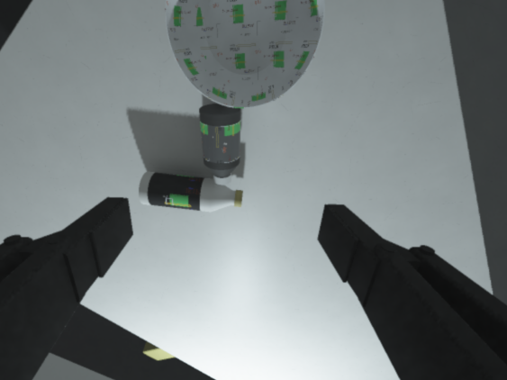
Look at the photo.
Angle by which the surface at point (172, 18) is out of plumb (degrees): 8
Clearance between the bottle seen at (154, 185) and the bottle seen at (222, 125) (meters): 0.005
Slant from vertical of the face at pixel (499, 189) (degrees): 0
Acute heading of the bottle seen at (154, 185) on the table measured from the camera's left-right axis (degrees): 7
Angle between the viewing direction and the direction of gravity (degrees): 36
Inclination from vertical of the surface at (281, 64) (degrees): 42
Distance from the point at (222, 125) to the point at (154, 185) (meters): 0.161
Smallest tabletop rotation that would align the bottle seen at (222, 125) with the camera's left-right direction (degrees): 87
